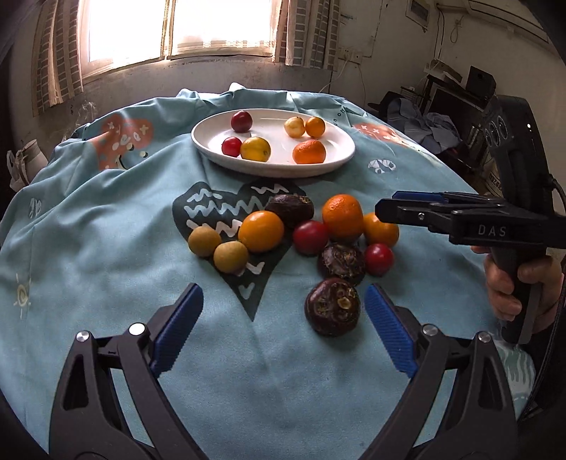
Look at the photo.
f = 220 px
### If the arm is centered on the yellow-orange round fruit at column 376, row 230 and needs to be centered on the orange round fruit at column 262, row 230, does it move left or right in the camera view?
left

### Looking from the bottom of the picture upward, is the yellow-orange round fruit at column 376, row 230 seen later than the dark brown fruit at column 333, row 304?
yes

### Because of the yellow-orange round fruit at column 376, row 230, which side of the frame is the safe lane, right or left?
left

